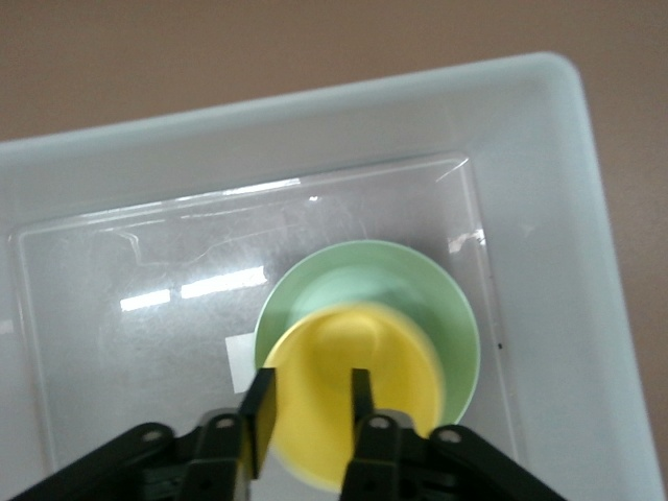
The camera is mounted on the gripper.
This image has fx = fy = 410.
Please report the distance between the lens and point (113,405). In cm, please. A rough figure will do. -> about 25 centimetres
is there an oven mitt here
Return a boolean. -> false
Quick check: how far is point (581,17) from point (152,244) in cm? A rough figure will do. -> about 32 centimetres
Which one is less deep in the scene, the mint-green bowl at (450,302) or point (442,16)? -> the mint-green bowl at (450,302)
